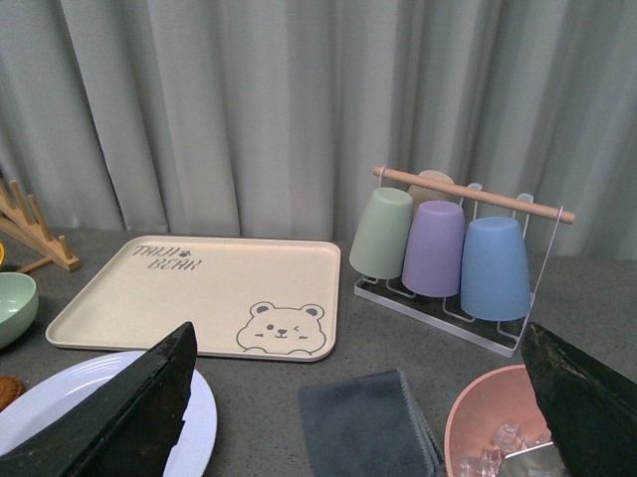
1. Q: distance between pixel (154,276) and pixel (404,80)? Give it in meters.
0.504 m.
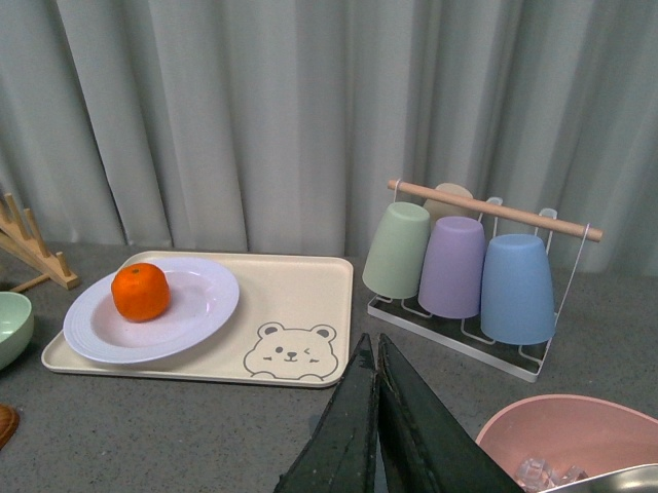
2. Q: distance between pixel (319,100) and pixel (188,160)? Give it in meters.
0.230 m.
